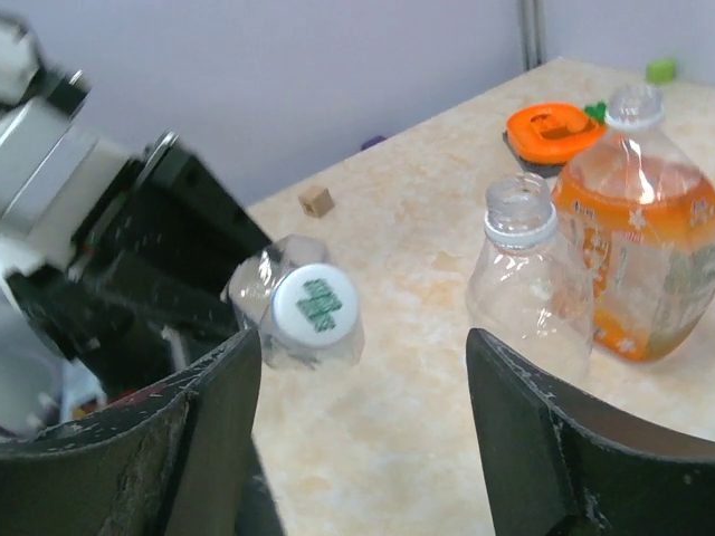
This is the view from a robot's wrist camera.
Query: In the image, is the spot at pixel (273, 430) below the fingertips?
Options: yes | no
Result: yes
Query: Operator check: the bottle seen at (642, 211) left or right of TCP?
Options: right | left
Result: right
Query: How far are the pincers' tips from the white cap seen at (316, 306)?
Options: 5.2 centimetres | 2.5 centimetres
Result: 2.5 centimetres
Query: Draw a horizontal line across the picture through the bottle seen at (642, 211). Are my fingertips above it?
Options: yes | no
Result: no
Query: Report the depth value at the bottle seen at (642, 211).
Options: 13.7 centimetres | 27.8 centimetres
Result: 27.8 centimetres
